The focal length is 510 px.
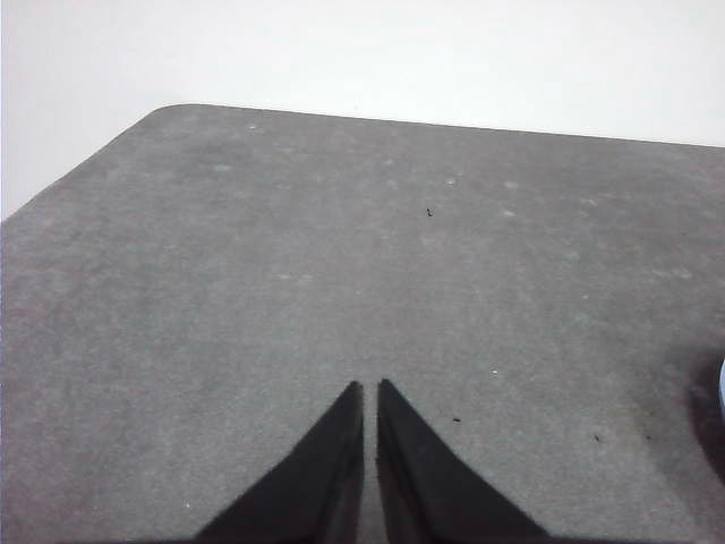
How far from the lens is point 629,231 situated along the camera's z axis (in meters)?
0.476

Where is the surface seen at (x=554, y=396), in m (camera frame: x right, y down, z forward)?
(0.104, 0.070, 0.293)

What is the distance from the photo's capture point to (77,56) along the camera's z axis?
2.178 feet

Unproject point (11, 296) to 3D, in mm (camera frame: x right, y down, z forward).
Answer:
(-230, 15, 331)

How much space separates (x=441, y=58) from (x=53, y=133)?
53.8 cm

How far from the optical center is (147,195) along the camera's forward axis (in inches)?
18.34

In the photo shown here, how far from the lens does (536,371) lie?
309 mm

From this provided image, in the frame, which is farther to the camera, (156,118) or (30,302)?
(156,118)

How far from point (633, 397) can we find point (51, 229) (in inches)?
16.80

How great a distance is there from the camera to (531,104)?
27.36 inches

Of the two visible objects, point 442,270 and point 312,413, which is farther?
point 442,270

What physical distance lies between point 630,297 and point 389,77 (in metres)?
0.436

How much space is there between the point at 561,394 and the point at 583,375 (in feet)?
0.085

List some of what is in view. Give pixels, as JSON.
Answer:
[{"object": "blue plate", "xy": [723, 391]}]

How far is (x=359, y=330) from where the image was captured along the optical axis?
0.328 m

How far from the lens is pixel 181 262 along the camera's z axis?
0.378 meters

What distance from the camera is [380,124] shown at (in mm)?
698

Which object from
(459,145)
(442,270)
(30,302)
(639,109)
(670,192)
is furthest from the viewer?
(639,109)
